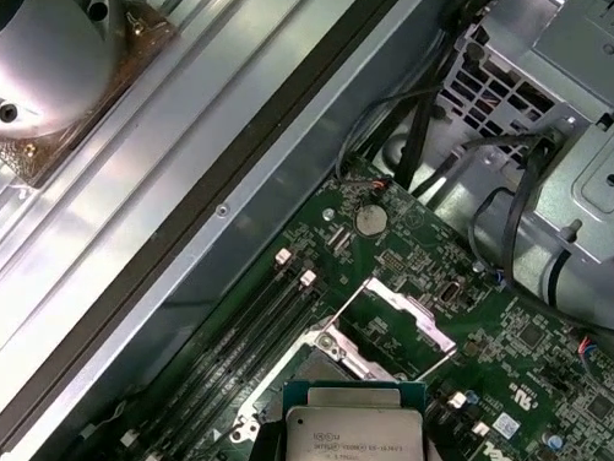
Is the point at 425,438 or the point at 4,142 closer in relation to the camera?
the point at 425,438

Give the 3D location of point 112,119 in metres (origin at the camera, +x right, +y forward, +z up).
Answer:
(-0.145, 0.361, 0.083)

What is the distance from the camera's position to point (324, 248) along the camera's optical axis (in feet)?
1.037

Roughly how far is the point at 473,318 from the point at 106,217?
0.264 meters

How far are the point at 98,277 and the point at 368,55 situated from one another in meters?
0.262

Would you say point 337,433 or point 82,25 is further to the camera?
point 82,25

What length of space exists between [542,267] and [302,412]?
0.778 ft

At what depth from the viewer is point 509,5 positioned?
0.247 metres

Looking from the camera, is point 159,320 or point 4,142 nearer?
point 159,320

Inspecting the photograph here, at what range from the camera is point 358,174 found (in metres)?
0.320

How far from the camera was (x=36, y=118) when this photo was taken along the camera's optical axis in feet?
1.098

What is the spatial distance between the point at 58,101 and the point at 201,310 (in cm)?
17.8

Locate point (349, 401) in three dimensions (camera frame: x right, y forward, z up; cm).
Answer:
(1.3, 15.0, -5.4)

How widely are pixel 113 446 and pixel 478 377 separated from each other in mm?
238

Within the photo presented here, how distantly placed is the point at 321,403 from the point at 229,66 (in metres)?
0.281

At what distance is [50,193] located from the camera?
14.06 inches

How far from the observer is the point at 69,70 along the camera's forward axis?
1.046 feet

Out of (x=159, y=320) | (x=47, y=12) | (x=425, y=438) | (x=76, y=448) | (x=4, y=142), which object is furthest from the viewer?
(x=4, y=142)

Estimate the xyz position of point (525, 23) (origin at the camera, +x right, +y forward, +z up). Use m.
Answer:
(0.109, 0.245, 0.103)

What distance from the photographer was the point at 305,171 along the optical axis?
264mm

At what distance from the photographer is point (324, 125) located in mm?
187

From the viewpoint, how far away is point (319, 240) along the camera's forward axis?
317 mm

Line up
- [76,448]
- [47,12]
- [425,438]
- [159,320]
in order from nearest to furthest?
[425,438] < [159,320] < [76,448] < [47,12]
